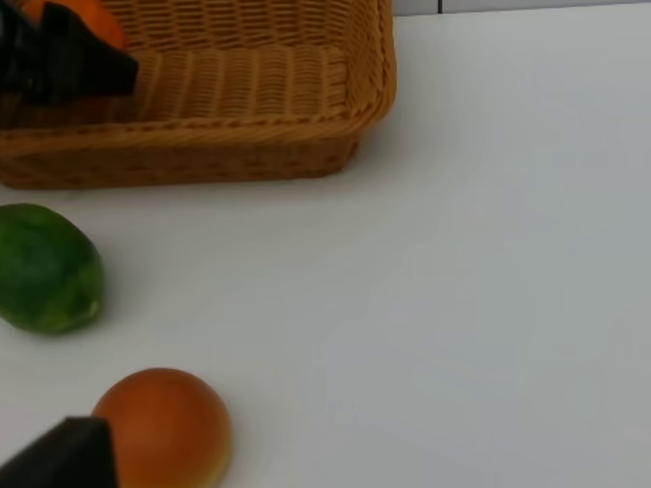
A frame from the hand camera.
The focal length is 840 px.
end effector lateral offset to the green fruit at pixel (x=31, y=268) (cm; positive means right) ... -17.9
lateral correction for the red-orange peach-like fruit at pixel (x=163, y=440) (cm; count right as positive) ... -9.7
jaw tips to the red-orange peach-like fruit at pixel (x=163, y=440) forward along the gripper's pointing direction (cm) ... 21.5
